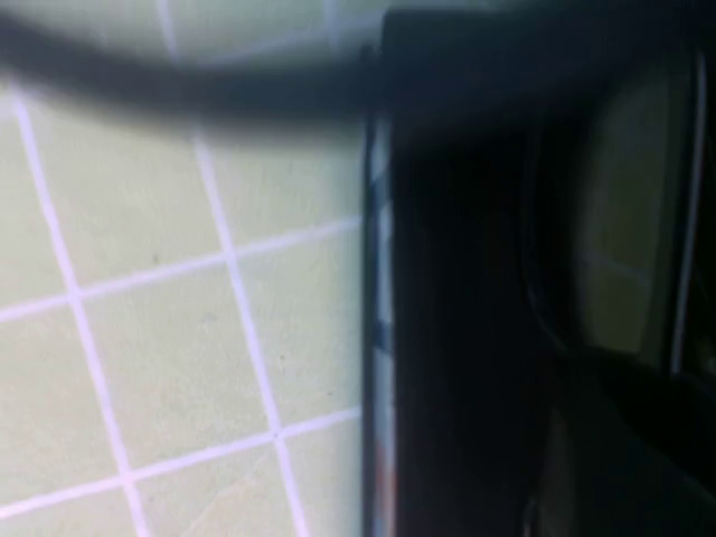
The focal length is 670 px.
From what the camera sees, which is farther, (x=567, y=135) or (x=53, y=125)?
(x=53, y=125)

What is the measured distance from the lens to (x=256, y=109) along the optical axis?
6.66 inches

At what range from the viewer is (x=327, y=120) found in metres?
0.167

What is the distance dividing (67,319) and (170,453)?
4.3 centimetres

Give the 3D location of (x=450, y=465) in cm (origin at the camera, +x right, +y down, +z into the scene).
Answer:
(2.2, 4.1, 14.4)

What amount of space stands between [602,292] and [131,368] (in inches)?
4.49

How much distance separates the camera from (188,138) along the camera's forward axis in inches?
6.64

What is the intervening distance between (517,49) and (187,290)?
3.79 inches

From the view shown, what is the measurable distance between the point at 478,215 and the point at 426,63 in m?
0.034

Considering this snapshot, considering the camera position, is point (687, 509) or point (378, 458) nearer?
point (687, 509)

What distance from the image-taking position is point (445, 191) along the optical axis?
0.141 metres

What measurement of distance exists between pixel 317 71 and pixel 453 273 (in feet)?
0.213

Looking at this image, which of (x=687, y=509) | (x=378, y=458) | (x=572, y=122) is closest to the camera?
(x=687, y=509)

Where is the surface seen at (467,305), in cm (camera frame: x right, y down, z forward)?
(2.5, 0.6, 14.1)

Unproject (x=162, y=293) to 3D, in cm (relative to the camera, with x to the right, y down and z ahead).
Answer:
(-4.7, 0.5, 17.1)

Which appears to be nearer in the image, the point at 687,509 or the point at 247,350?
the point at 687,509

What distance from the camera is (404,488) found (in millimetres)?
149

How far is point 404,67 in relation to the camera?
142mm

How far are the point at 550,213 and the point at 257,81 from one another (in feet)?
0.260

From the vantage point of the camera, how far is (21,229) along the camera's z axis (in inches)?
6.62

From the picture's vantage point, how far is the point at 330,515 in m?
0.178

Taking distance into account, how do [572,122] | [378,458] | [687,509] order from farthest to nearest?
[378,458] > [572,122] > [687,509]

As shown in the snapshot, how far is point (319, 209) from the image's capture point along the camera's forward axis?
172 millimetres
